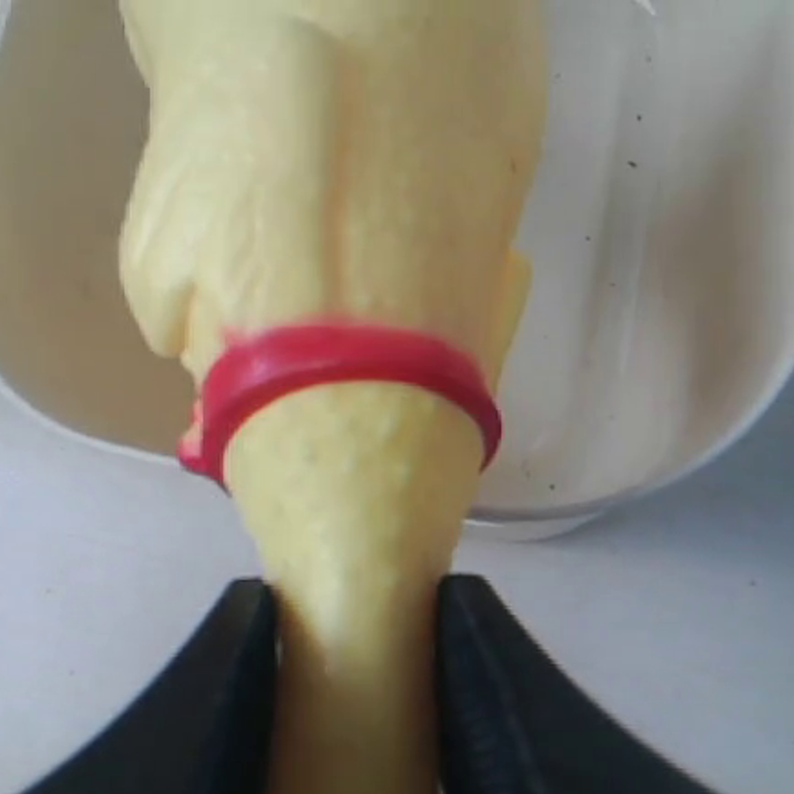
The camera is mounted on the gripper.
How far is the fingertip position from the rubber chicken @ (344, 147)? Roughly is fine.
~0.06 m
